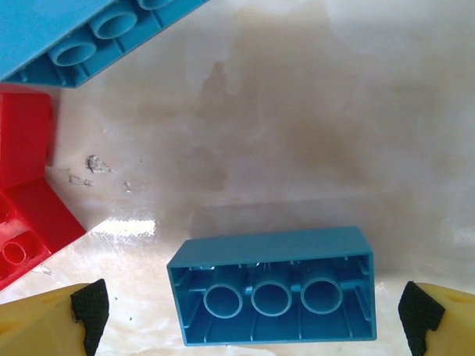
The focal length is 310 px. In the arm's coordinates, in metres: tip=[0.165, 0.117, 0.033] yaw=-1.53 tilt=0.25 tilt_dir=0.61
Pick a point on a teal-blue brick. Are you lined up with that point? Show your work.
Teal-blue brick: at (273, 293)
Going straight down, the gripper lands at: (255, 284)
Error right in the picture ~ 0.006 m
Error up in the picture ~ -0.004 m
Picture right, in the arm's axes = (cos(yaw), sin(yaw)) = (cos(-1.53), sin(-1.53)) = (0.041, -0.999)
Picture up, in the arm's axes = (-sin(yaw), cos(yaw)) = (0.999, 0.041)
Move = error right * picture right + error up * picture up = 0.006 * (0.041, -0.999) + (-0.004) * (0.999, 0.041) = (-0.004, -0.006) m
New position = tip + move = (0.165, 0.117) + (-0.004, -0.006) = (0.161, 0.111) m
Length of the move = sqrt((-0.004)**2 + (-0.006)**2) = 0.007 m
Lined up (within 0.02 m)? 0.007 < 0.02, so yes
